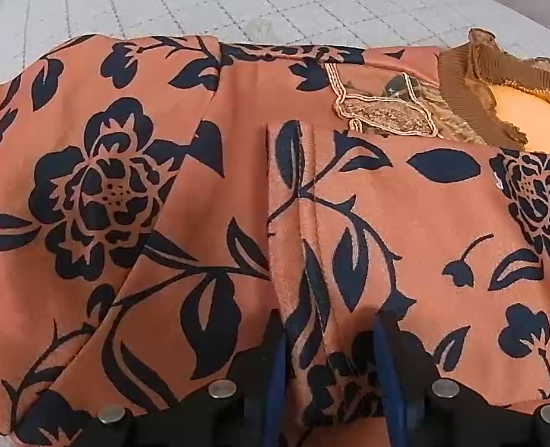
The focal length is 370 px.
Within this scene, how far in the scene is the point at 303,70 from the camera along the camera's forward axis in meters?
0.174

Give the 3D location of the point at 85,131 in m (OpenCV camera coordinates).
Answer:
(-0.082, -0.039, 0.139)

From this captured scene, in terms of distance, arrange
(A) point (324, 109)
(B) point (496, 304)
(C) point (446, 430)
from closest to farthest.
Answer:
(C) point (446, 430), (B) point (496, 304), (A) point (324, 109)

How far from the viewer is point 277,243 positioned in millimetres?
130

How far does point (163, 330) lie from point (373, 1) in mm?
275

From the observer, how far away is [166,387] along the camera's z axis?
9.9 centimetres

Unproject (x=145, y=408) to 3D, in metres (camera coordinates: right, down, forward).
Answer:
(-0.040, 0.054, 0.094)

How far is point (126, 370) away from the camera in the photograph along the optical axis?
0.324ft

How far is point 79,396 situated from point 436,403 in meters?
0.099

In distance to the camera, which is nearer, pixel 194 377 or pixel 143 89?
pixel 194 377

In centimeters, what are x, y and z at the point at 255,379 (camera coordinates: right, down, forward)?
(-0.6, 4.0, 8.8)

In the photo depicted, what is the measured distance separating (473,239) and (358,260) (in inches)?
2.13

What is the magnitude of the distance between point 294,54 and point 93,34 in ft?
0.350

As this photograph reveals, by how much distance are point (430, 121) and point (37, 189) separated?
0.606 ft

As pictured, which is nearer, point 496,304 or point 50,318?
point 50,318

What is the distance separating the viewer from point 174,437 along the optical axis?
0.066m

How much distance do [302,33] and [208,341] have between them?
187 millimetres

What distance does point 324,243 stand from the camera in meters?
0.131

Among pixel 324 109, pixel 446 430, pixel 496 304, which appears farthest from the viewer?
pixel 324 109

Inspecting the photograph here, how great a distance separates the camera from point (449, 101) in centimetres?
17.9

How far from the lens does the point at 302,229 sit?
0.433ft

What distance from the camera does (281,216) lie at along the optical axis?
13.5 centimetres

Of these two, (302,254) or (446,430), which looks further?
(302,254)
